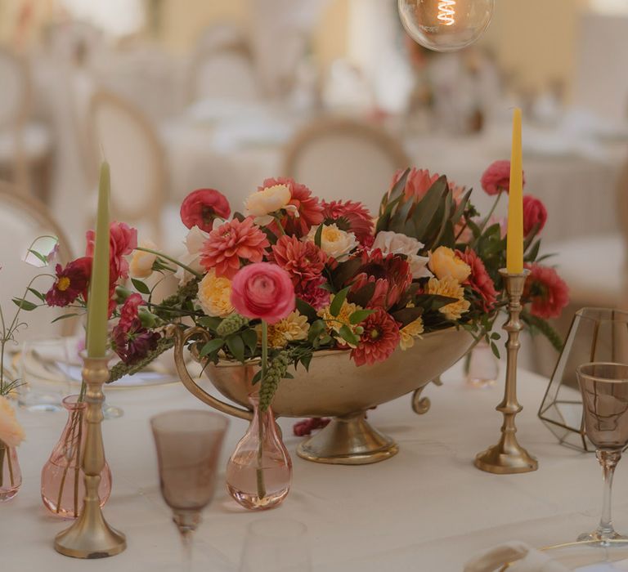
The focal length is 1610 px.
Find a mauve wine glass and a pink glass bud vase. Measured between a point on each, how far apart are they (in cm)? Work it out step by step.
Mauve wine glass: at (188, 465), depth ≈ 147.1 cm
Pink glass bud vase: at (69, 466), depth ≈ 169.6 cm
Offset in the image plane ≈ 14.5 cm
Depth offset = 169.6 - 147.1 = 22.5 cm
Total distance = √(offset in the image plane² + depth offset²) = √(14.5² + 22.5²) = 26.8 cm
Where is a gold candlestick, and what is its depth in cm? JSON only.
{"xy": [509, 404], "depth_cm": 189.8}
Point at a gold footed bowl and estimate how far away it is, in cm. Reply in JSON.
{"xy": [333, 391], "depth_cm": 182.2}
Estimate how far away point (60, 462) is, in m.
1.703
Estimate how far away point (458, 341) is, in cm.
189.8
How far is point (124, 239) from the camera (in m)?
1.771
